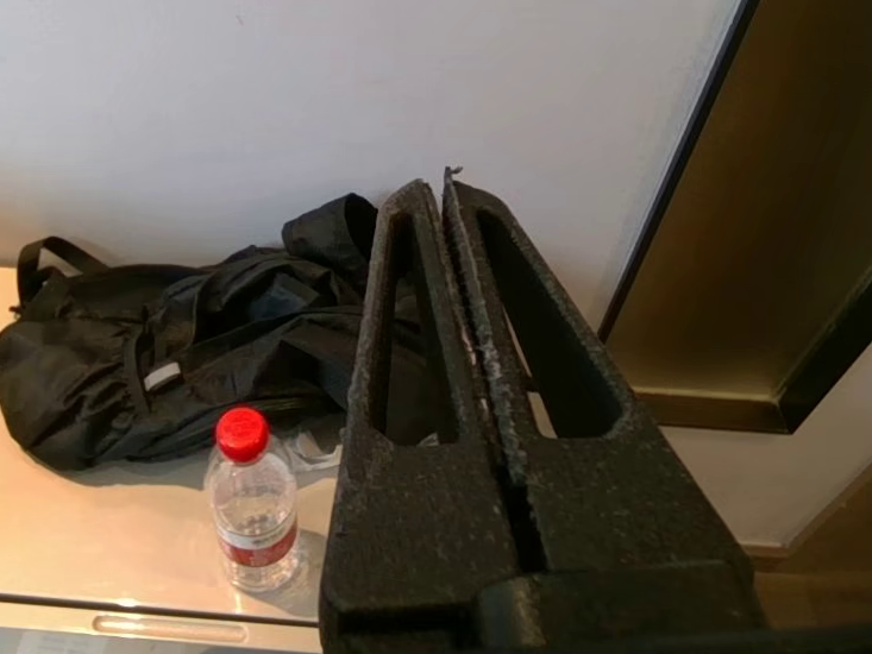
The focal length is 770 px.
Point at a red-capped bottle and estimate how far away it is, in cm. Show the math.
Location: (249, 483)
Edge pixels: (212, 508), (295, 488)
Apparent size = sqrt((295 - 212)^2 + (508 - 488)^2) = 85 px
True size: about 6.1 cm
Distance = focal length * true size / apparent size = 770 * 6.1 / 85 = 55.3 cm
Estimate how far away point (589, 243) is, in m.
0.785
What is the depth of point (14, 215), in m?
0.831
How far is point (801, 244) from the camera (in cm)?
78.2
